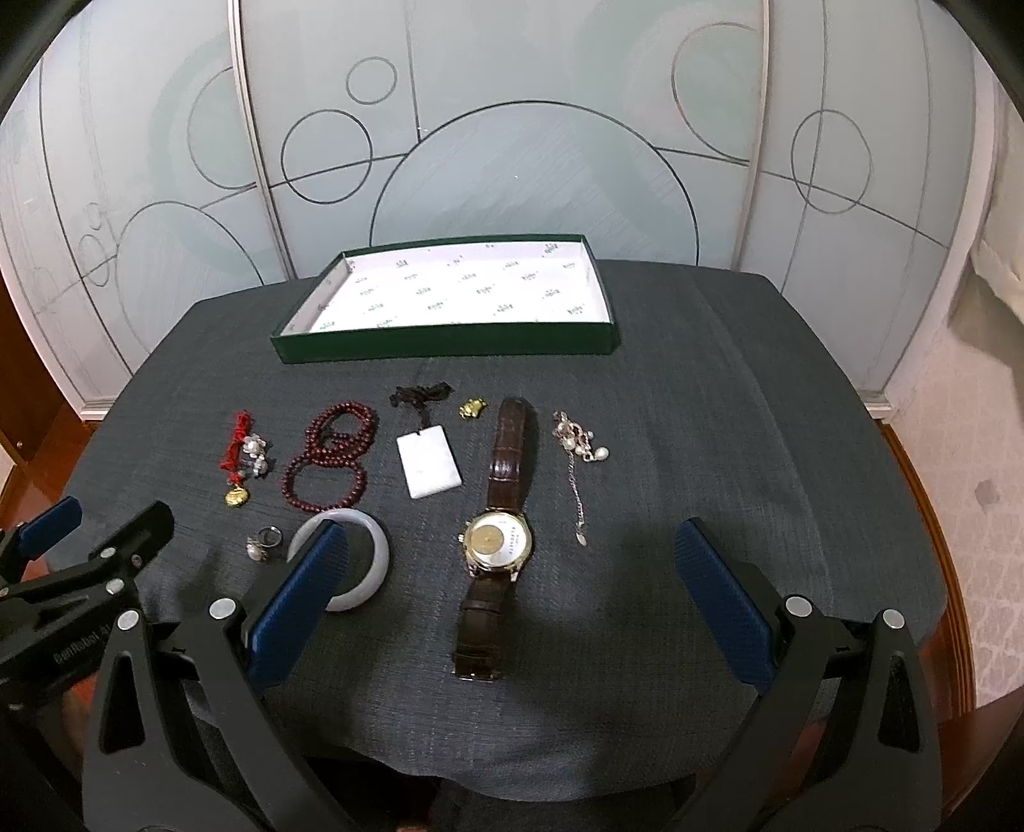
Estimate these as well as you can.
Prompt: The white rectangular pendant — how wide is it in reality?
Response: I'd say 0.035 m.

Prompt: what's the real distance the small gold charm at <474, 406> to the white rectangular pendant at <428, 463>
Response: Around 0.061 m.

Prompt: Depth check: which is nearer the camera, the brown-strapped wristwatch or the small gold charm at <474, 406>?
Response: The nearer one is the brown-strapped wristwatch.

